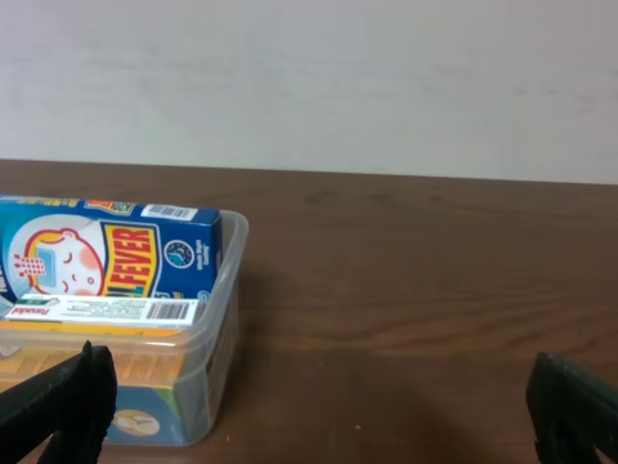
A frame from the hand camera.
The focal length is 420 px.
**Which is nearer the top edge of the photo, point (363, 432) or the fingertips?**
the fingertips

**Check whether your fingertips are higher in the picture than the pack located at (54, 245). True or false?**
false

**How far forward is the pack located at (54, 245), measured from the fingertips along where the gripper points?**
18.3 cm

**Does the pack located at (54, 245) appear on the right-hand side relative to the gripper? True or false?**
false

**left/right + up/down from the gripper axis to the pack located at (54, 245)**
18.5 cm to the left and 5.8 cm down

